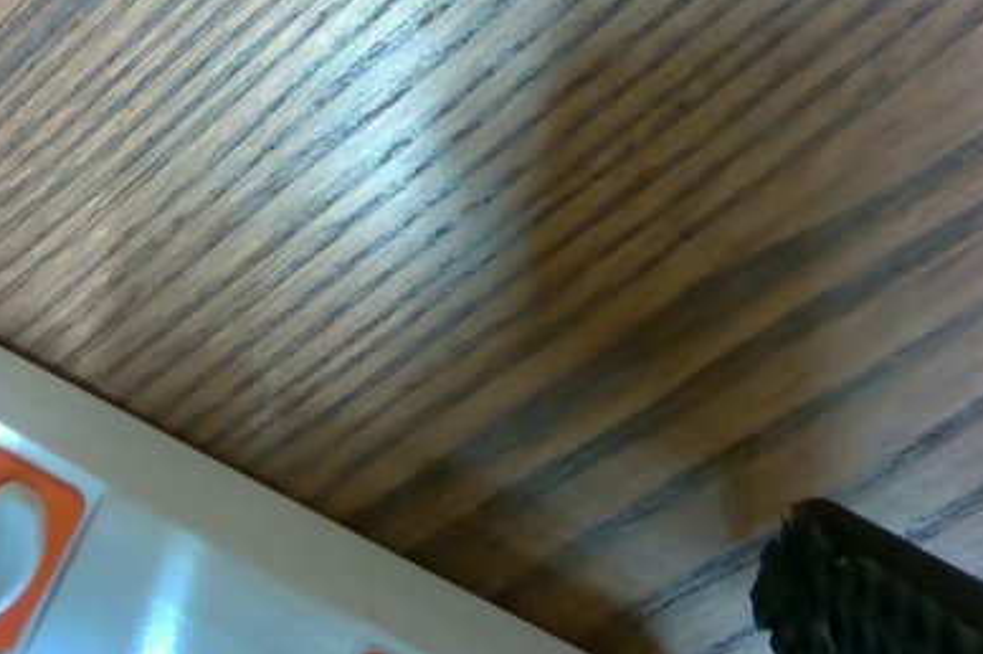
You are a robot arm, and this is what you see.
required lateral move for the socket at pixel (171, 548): Left
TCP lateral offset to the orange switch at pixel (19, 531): 4 centimetres left
